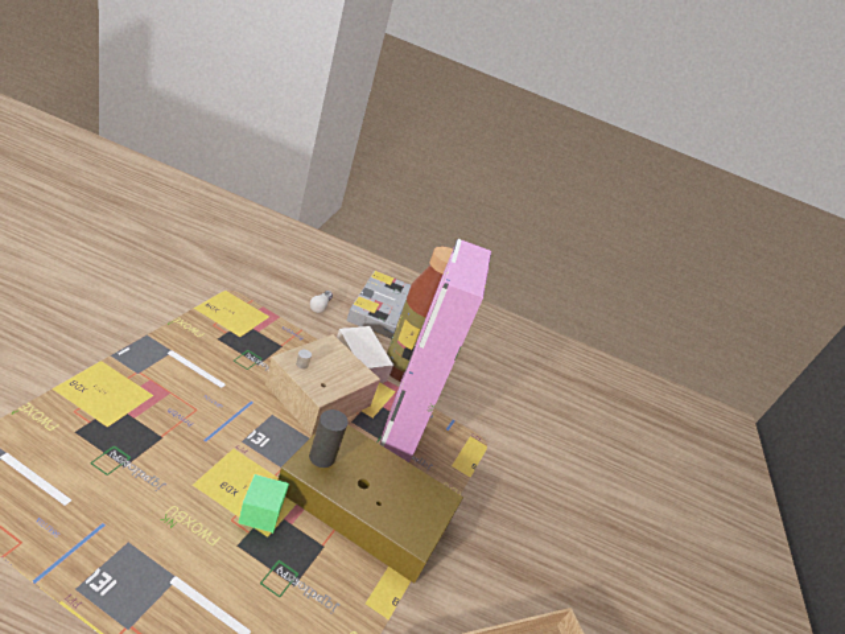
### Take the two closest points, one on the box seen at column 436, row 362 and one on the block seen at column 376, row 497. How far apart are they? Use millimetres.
7

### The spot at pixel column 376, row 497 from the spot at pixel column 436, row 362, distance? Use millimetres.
120

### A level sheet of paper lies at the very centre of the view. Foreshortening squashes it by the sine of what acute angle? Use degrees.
35

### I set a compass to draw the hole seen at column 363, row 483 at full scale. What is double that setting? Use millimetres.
10

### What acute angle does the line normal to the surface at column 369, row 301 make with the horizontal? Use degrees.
90

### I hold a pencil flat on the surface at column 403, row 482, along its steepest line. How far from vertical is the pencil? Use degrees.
90

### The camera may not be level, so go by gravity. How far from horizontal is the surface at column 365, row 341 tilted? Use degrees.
0

